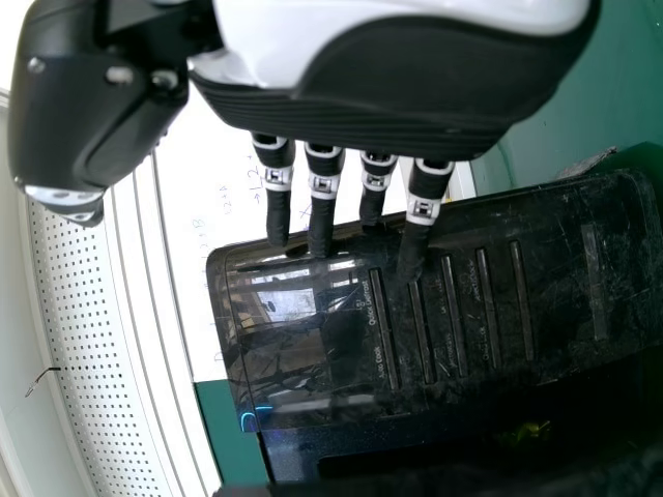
Input: Would you say the control panel at pixel (435, 312) sits under 9 centimetres away from the camera? Answer yes or no.
Output: No.
Input: Estimate the camera's range to the yellow-green packet at pixel (530, 433).
Output: The distance from the camera to the yellow-green packet at pixel (530, 433) is 21.1 centimetres.
Input: So is the surface at (305, 445) further from the camera than 40 centimetres, would you say? Answer yes or no.
Output: No.
Input: Give the depth of the surface at (193, 456) relative to the camera.
Output: From where the picture was taken, the surface at (193, 456) is about 62.5 centimetres away.
Input: dist the yellow-green packet at pixel (530, 433) to the control panel at pixel (435, 312)?
Output: The direct distance between the yellow-green packet at pixel (530, 433) and the control panel at pixel (435, 312) works out to 11.2 centimetres.
Input: Please tell me the depth of the surface at (583, 210) as seen from the camera.
Output: The scene depth at the surface at (583, 210) is 18.8 centimetres.
Input: Is it the surface at (578, 263) or the surface at (584, 146) that's farther from the camera?
Output: Of the surface at (578, 263) and the surface at (584, 146), the one farther from the camera is the surface at (584, 146).
Input: how far is the surface at (584, 146) from the surface at (495, 225) in real life
Output: As the crow flies, the surface at (495, 225) to the surface at (584, 146) is 15.5 centimetres.
